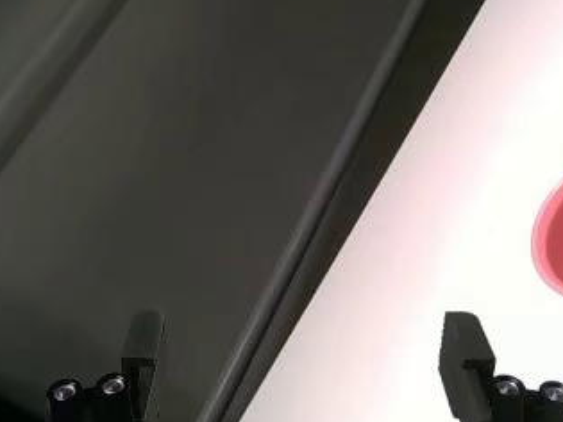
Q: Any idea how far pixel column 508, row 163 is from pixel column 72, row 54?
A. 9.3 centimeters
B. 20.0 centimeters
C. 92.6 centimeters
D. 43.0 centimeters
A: D. 43.0 centimeters
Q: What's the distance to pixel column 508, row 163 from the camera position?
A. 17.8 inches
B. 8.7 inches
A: A. 17.8 inches
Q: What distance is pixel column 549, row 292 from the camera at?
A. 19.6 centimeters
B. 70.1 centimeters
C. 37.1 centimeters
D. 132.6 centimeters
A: C. 37.1 centimeters
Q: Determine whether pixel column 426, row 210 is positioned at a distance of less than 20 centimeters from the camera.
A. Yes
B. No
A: B. No
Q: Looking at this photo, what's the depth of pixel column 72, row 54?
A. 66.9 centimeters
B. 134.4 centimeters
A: A. 66.9 centimeters
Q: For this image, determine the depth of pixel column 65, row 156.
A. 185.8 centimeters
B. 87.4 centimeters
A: B. 87.4 centimeters
